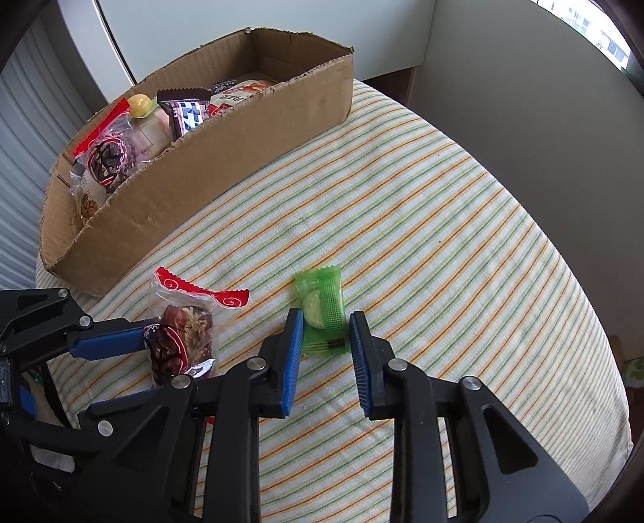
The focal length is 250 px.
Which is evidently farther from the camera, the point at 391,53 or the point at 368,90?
the point at 391,53

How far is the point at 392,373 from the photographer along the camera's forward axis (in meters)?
0.074

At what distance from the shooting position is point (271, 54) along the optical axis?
0.196 meters

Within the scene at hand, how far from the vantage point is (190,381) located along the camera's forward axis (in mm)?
65

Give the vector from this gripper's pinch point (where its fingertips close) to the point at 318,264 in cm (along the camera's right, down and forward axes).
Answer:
(-0.4, -3.1, 0.9)

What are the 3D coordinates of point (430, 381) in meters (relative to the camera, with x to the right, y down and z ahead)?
(0.036, 0.042, 0.069)

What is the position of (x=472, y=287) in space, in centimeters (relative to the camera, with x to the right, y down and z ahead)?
(9.0, 2.0, 12.9)

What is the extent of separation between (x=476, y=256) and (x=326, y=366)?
0.112 metres

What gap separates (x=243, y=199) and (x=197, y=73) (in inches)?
7.06

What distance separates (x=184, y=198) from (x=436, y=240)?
15.7cm

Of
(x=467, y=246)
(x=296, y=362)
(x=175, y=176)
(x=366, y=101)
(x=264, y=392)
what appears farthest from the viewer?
(x=366, y=101)

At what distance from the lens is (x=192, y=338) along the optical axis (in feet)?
0.317

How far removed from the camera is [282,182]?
0.161m

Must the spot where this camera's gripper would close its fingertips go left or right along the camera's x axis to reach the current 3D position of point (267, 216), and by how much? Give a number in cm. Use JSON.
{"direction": "left", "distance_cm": 3.6}

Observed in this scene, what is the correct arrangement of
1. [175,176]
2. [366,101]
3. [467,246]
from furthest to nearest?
[366,101] > [467,246] > [175,176]

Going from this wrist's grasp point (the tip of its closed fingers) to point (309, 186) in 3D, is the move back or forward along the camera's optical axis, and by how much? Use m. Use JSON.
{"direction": "forward", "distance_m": 0.029}

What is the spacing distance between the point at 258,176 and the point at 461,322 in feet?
0.530

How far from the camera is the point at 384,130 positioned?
6.91 inches

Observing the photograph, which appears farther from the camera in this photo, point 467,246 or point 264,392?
point 467,246

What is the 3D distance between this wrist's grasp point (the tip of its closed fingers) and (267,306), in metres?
0.032

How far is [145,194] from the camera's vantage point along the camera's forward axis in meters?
0.104

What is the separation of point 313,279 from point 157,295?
0.270ft

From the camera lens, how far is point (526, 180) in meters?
0.436

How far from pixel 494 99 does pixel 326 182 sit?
1.774 ft

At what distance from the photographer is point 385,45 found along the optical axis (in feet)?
1.204

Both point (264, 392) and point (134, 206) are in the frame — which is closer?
point (264, 392)

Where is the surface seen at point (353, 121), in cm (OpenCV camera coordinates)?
(2.5, -10.9, 18.3)
